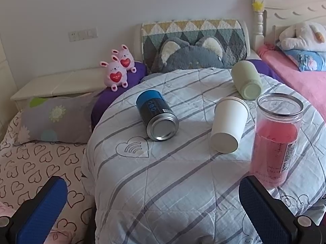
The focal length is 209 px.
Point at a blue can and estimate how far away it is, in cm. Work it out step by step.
Position in the image: (156, 115)
Opposite edges: (142, 121), (171, 109)
Span in pixels = sqrt((171 - 142)**2 + (121 - 109)**2) = 31 px
Actual span ~ 5.8 cm
Depth = focal length * actual span / span in pixels = 209 * 5.8 / 31 = 39.1 cm
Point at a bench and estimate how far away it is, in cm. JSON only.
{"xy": [190, 182], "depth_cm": 30.9}
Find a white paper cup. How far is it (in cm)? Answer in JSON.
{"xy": [229, 124], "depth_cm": 33.7}
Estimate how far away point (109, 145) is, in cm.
40.7
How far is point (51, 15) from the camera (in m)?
1.388
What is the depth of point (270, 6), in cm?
109.4
